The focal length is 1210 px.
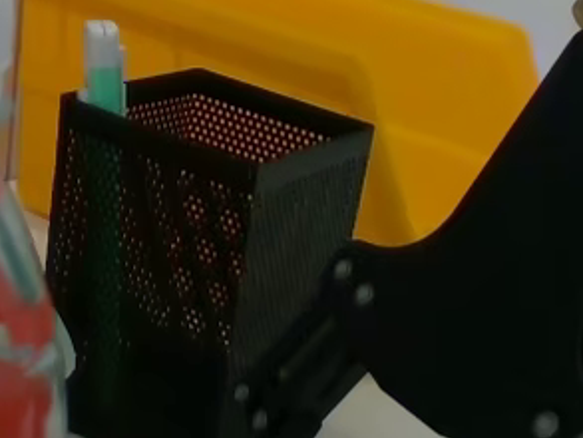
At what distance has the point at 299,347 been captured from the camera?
27.2 centimetres

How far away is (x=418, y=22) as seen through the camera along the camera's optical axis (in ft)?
1.846

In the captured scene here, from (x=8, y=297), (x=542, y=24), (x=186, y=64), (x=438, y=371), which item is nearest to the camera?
(x=8, y=297)

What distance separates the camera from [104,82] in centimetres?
36.0

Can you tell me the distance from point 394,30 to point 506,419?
0.360 m

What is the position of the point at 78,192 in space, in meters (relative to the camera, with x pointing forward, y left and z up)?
(0.366, 0.064, 0.008)

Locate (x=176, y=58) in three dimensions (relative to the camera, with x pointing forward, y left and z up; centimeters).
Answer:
(48.7, 4.6, 6.4)

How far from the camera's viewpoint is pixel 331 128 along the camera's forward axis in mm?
395

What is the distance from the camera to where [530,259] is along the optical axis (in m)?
0.233

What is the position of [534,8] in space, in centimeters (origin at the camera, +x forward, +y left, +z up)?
(88.3, -17.5, 15.1)

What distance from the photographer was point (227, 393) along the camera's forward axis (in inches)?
14.12

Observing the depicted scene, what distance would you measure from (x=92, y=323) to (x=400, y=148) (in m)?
0.237

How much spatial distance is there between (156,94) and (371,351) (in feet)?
0.598

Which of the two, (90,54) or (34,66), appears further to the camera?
(34,66)

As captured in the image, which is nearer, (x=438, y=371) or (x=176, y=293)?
(x=438, y=371)

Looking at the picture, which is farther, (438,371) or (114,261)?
(114,261)

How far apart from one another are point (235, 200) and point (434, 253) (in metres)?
0.109

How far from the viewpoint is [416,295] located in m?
0.241

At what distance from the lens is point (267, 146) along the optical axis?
1.348ft

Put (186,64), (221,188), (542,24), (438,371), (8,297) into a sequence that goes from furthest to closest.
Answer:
1. (542,24)
2. (186,64)
3. (221,188)
4. (438,371)
5. (8,297)

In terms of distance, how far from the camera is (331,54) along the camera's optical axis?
43.9 cm

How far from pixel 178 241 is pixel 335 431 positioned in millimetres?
110

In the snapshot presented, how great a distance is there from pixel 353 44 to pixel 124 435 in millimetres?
265
